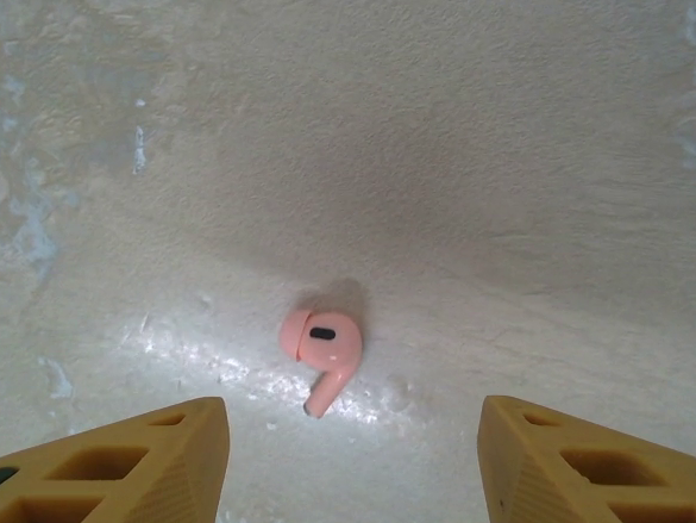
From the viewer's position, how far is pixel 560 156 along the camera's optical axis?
0.365ft

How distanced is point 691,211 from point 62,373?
0.18 m

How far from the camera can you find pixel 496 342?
0.12 meters

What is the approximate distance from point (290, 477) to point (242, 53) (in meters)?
0.12

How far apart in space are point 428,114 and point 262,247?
0.06m

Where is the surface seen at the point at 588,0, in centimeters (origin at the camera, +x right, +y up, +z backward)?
(5.4, 5.8, -10.2)

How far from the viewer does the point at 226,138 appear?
120 millimetres

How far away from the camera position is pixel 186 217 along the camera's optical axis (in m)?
0.13

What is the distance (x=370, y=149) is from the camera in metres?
0.12

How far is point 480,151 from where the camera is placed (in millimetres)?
113

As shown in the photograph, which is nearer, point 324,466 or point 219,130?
point 219,130

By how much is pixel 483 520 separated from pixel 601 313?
0.07 meters

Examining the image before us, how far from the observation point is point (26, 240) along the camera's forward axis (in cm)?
13.5

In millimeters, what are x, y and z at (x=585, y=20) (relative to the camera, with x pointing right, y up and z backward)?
(54, 54, -103)

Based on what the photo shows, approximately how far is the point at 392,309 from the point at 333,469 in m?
0.06

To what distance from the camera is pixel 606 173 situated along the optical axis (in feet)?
0.36

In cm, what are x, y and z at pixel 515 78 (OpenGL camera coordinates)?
(3.9, 4.3, -10.8)

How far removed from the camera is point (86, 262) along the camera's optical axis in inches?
5.31

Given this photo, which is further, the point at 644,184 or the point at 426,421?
the point at 426,421

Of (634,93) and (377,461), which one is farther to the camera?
(377,461)

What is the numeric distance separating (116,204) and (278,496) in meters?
0.10
